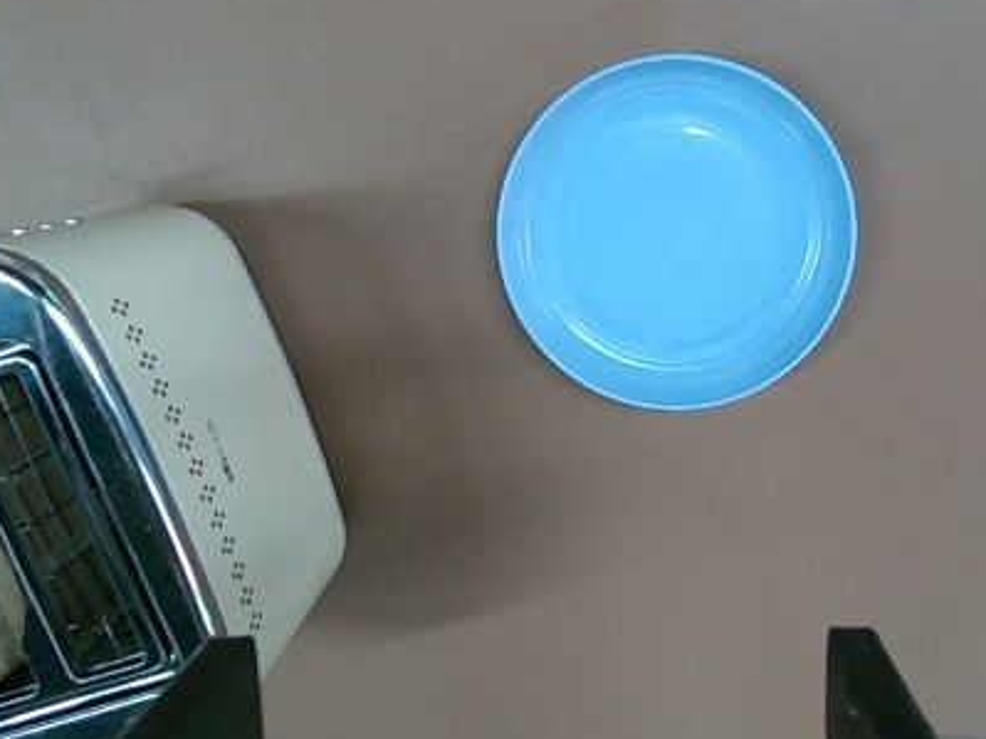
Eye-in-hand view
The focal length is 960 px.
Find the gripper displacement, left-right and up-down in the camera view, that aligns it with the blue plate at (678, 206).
Right by 48 mm / up by 76 mm.
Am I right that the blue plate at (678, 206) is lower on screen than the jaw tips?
No.
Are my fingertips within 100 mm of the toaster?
No.
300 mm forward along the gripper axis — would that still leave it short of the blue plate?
Yes.
